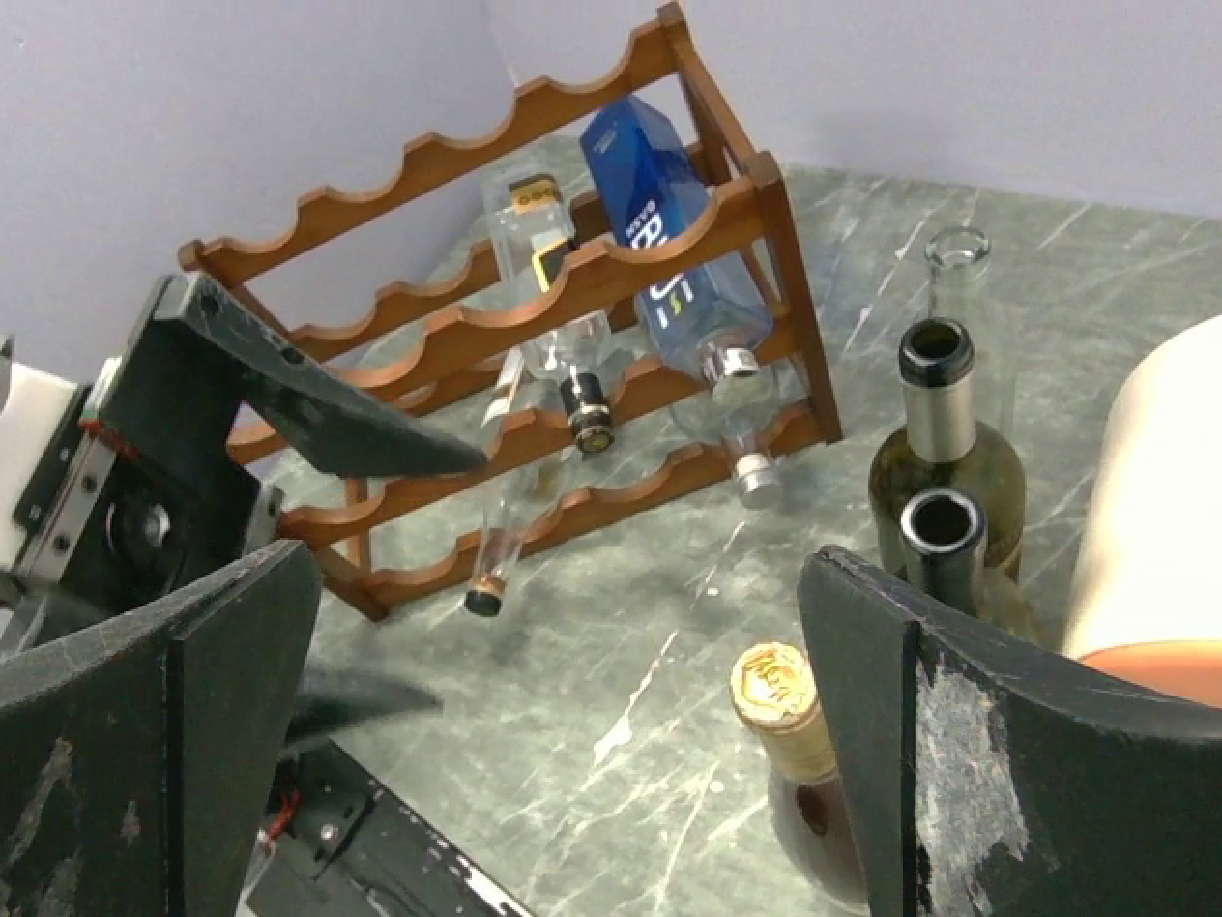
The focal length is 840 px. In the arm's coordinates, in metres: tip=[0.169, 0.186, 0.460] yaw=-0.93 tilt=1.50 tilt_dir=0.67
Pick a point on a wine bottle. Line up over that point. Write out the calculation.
Wine bottle: pixel (776, 697)
Going straight down, the gripper lands at: (849, 914)
Error right in the picture ~ 0.017 m (measured parallel to the ground, though from here the point appears left of the landing spot)
Error up in the picture ~ 0.018 m
Picture right, in the arm's axes = (cos(yaw), sin(yaw)) = (cos(-0.93), sin(-0.93)) = (0.598, -0.802)
Picture up, in the arm's axes = (-sin(yaw), cos(yaw)) = (0.802, 0.598)
Move = error right * picture right + error up * picture up = 0.017 * (0.598, -0.802) + 0.018 * (0.802, 0.598) = (0.025, -0.003) m
Goal = tip + move = (0.169, 0.186) + (0.025, -0.003) = (0.194, 0.183) m
Distance to move = sqrt(0.025**2 + (-0.003)**2) = 0.025 m
Lined up already (within 0.02 m)? 0.025 >= 0.02, so no
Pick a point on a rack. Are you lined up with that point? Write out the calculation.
Rack: pixel (445, 372)
Going straight down, the gripper lands at: (849, 914)
Error right in the picture ~ -0.175 m
Error up in the picture ~ 0.284 m
Picture right, in the arm's axes = (cos(yaw), sin(yaw)) = (cos(-0.93), sin(-0.93)) = (0.598, -0.802)
Picture up, in the arm's axes = (-sin(yaw), cos(yaw)) = (0.802, 0.598)
Move = error right * picture right + error up * picture up = -0.175 * (0.598, -0.802) + 0.284 * (0.802, 0.598) = (0.123, 0.310) m
Goal = tip + move = (0.169, 0.186) + (0.123, 0.310) = (0.292, 0.496) m
Distance to move = sqrt(0.123**2 + 0.310**2) = 0.334 m
Lined up (within 0.02 m)? 0.334 >= 0.02, so no
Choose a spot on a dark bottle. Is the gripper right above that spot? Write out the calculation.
Dark bottle: pixel (946, 449)
Going straight down, the gripper lands at: (849, 914)
Error right in the picture ~ 0.095 m
Error up in the picture ~ 0.154 m
Picture right, in the arm's axes = (cos(yaw), sin(yaw)) = (cos(-0.93), sin(-0.93)) = (0.598, -0.802)
Picture up, in the arm's axes = (-sin(yaw), cos(yaw)) = (0.802, 0.598)
Move = error right * picture right + error up * picture up = 0.095 * (0.598, -0.802) + 0.154 * (0.802, 0.598) = (0.180, 0.016) m
Goal = tip + move = (0.169, 0.186) + (0.180, 0.016) = (0.349, 0.202) m
Distance to move = sqrt(0.180**2 + 0.016**2) = 0.181 m
Lined up (within 0.02 m)? 0.181 >= 0.02, so no
